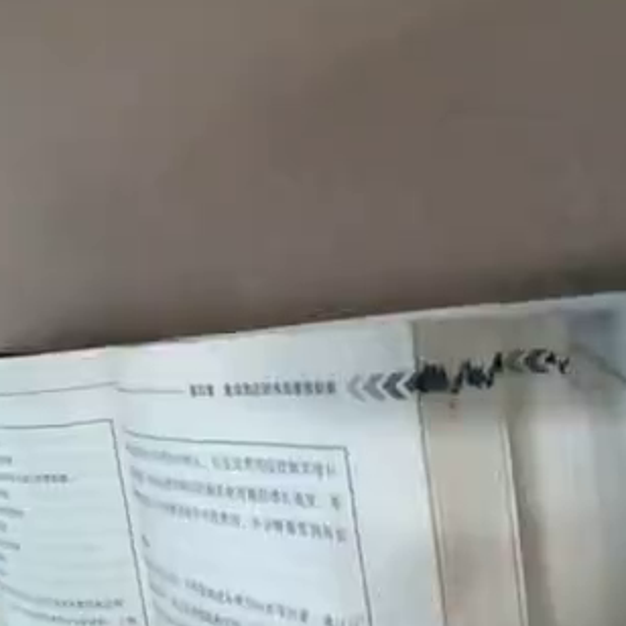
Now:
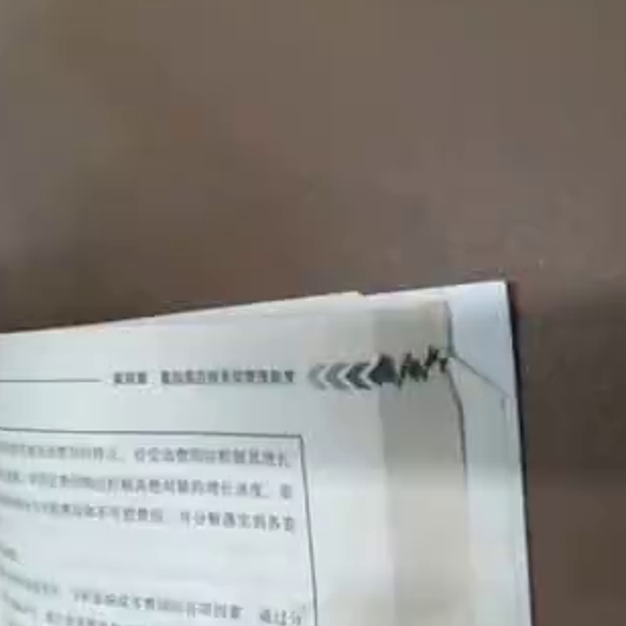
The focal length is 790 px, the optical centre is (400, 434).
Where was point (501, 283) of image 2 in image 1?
out of view
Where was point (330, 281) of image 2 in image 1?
[471, 290]
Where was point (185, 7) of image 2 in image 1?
[323, 40]
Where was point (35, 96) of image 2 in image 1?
[172, 120]
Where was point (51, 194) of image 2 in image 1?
[190, 209]
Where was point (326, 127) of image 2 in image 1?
[465, 151]
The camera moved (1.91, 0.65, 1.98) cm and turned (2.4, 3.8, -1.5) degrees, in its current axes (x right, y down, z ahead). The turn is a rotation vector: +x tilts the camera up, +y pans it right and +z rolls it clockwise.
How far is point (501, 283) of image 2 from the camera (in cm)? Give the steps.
In image 1: out of view, so can't triangulate
Depth ≈ 13.4 cm
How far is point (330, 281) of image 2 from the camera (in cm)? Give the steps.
In image 1: (471, 290)
Lens distortion: small
Corrected for the turn = (471, 290) rotated by (-2.4, -3.8, 1.5) degrees = (421, 326)
Shift in x = 421 − 330 = 91 px
Pixels from centre = 421 − 400 = 21 px
Depth = (focal length × move right − pixels from centre × move ahead) ÷ shift = (790 × 1.91 − 21 × 1.98) ÷ 91 = (1508.9 − 41.58) ÷ 91 = 1467.32 ÷ 91 = 16.1 cm
